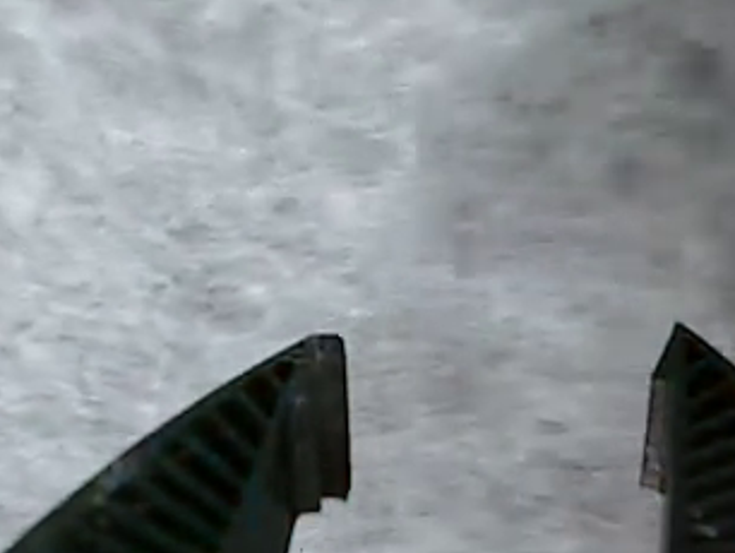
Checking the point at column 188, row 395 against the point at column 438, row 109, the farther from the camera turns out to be the point at column 188, row 395.
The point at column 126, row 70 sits 11.9cm from the camera.
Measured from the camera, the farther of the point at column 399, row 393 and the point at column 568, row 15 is the point at column 399, row 393.
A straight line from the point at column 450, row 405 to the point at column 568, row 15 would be 6.1cm long.
